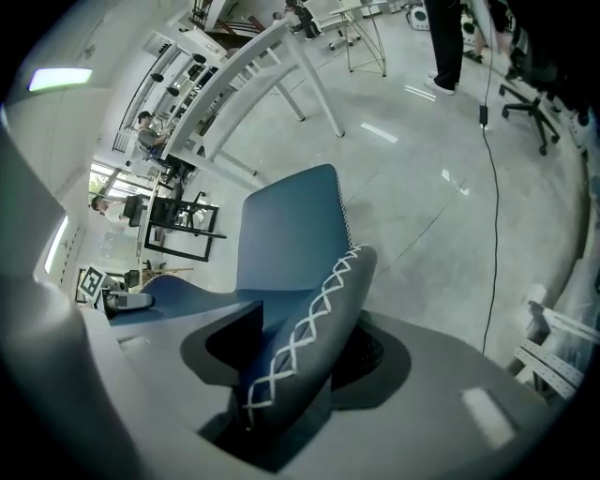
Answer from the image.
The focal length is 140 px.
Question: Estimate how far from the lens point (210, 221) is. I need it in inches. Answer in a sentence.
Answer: The camera is separated from point (210, 221) by 60.4in.

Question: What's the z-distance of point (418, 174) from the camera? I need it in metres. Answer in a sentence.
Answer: Looking through the camera, point (418, 174) is about 0.587m away.

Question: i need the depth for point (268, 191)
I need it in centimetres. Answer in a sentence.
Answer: From the viewpoint of this photo, point (268, 191) is 48.3cm away.

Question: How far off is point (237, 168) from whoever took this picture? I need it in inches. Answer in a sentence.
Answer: Point (237, 168) has a depth from the camera of 59.2in.

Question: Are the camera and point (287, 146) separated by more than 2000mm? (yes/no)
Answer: No.

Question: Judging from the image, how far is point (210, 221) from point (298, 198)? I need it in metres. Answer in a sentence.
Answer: In the real scene, point (210, 221) and point (298, 198) are separated by 1.525m, point to point.

